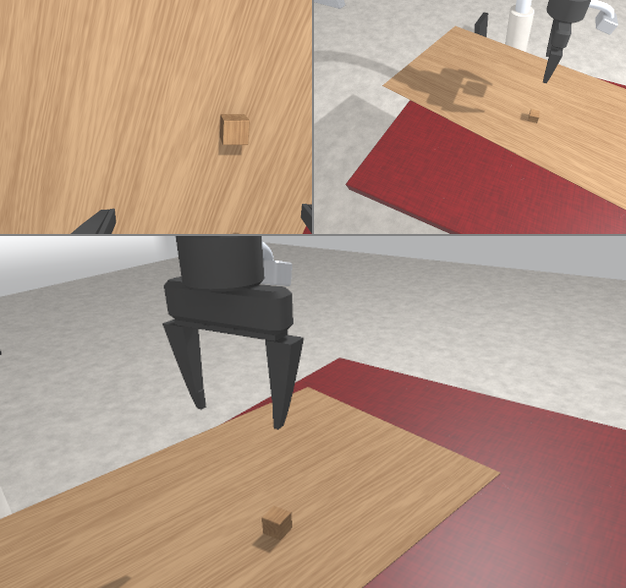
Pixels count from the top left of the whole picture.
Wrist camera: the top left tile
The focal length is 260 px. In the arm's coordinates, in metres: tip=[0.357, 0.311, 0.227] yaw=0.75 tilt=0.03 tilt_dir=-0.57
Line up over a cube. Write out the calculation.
Cube: at (234, 129)
Spot straight below the gripper: (195, 127)
Offset right in the picture ~ 0.034 m
Offset up in the picture ~ 0.004 m
Picture right, in the arm's axes = (cos(yaw), sin(yaw)) = (cos(0.75), sin(0.75)) = (0.732, 0.682)
Picture up, in the arm's axes = (-sin(yaw), cos(yaw)) = (-0.682, 0.732)
Move = offset right * picture right + offset up * picture up = 0.034 * (0.732, 0.682) + 0.004 * (-0.682, 0.732) = (0.022, 0.026) m
New position = tip + move = (0.357, 0.311) + (0.022, 0.026) = (0.379, 0.337) m
Length of the move = sqrt(0.022**2 + 0.026**2) = 0.034 m
Lined up to begin with (within 0.02 m)? 0.034 >= 0.02, so no
